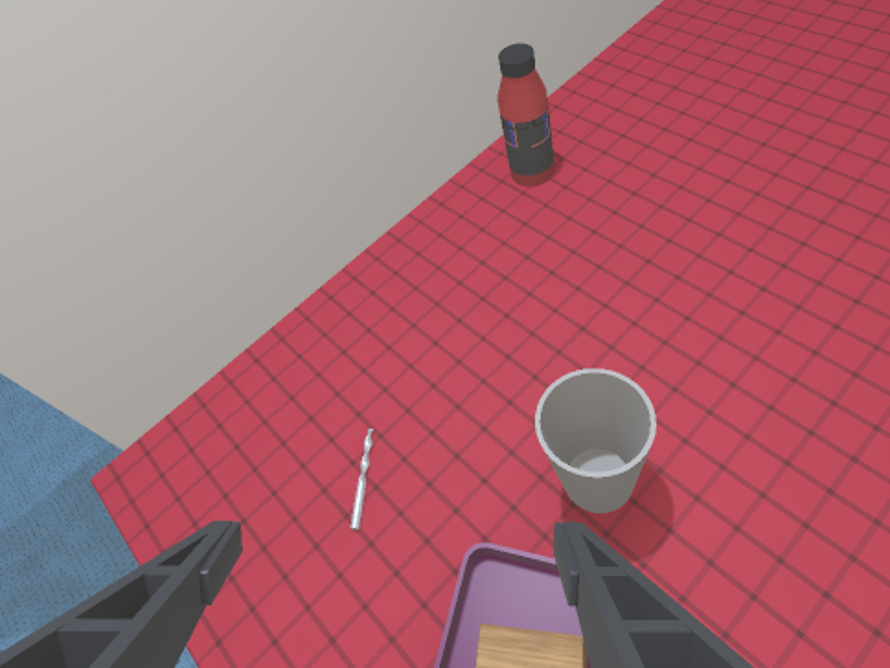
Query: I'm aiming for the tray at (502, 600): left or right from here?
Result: It's right for the tray.
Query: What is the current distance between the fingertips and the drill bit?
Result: The fingertips are 36.4 centimeters from the drill bit.
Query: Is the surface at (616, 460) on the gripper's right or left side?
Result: Looks like right.
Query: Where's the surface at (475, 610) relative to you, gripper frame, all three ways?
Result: 2.5 centimeters right, 19.9 centimeters down and 25.4 centimeters forward, relative to the hand.
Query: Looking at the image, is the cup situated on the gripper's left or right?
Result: Pretty sure it's right.
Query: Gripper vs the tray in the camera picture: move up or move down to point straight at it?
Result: The answer is down.
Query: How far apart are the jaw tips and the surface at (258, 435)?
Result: roughly 43.3 centimeters
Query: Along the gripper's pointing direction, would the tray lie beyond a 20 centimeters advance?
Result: Yes.
